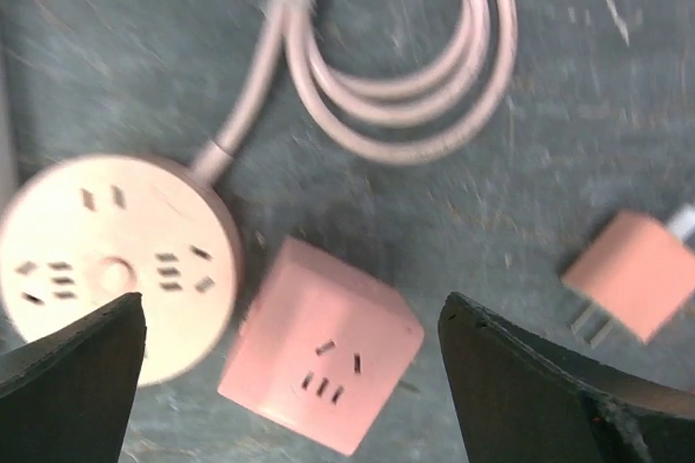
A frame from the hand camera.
> A card covers exactly one half of the image, right or left. Which half must it be if the orange socket block near (637, 273) is showing?
left
> The orange socket block near (637, 273) would end up on which side, right or left, if the picture were turned through 180°?
left
